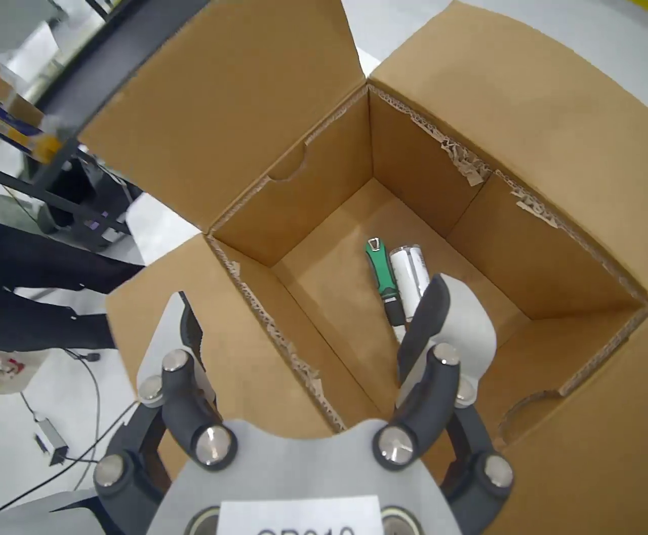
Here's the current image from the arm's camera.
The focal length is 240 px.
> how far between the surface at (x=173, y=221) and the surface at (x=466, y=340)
roughly 53.7 cm
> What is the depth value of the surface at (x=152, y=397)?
roughly 7.4 cm
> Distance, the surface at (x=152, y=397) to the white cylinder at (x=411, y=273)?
roughly 28.6 cm
